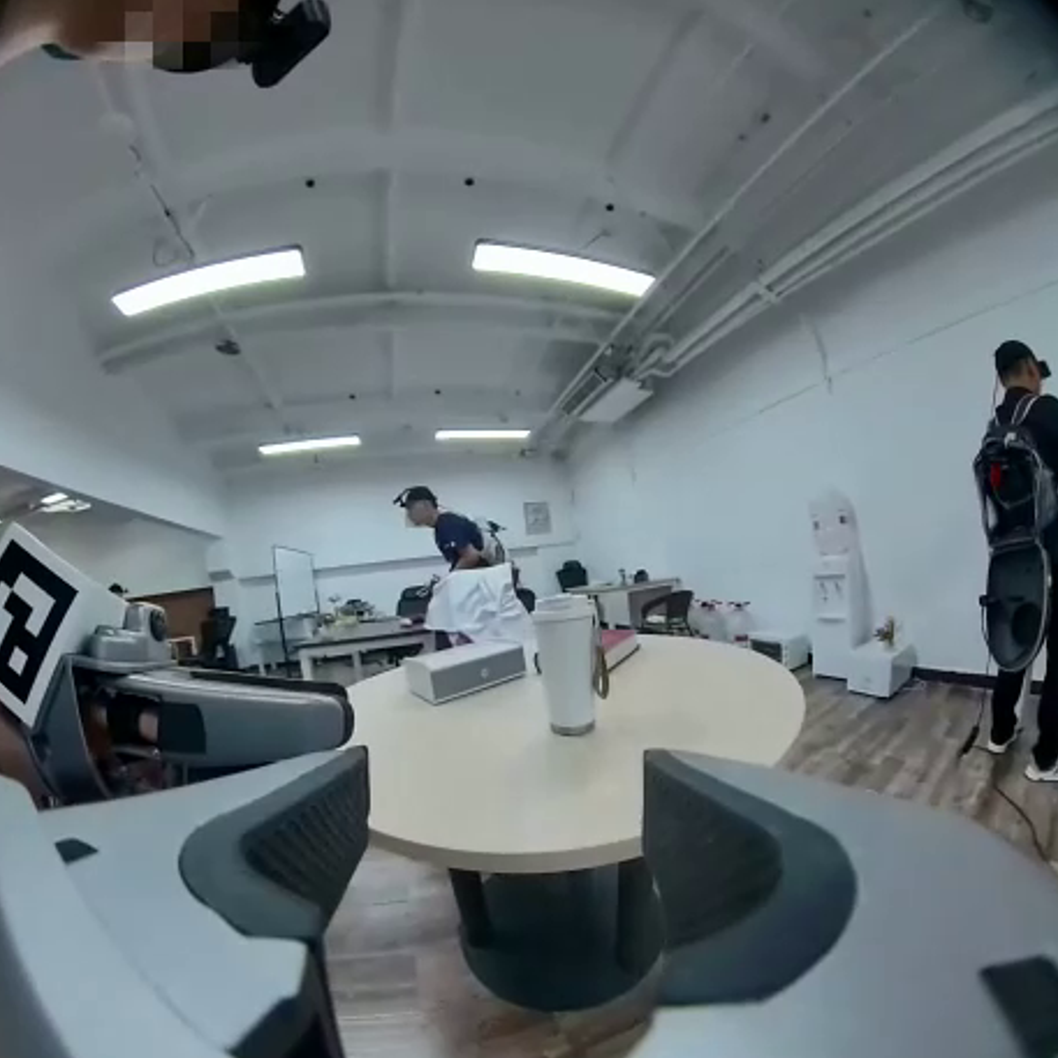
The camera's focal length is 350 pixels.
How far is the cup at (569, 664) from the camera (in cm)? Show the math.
Physical span ≈ 8.1 cm
Opposite edges: (540, 668), (598, 661)
Apparent span = √((598 - 540)² + (668 - 661)²) = 58 px
Distance from the camera = focal length × physical span / apparent span = 350 × 8.1 / 58 = 48.9 cm
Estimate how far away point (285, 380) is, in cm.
338.8
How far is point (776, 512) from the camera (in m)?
2.479
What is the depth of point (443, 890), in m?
0.935
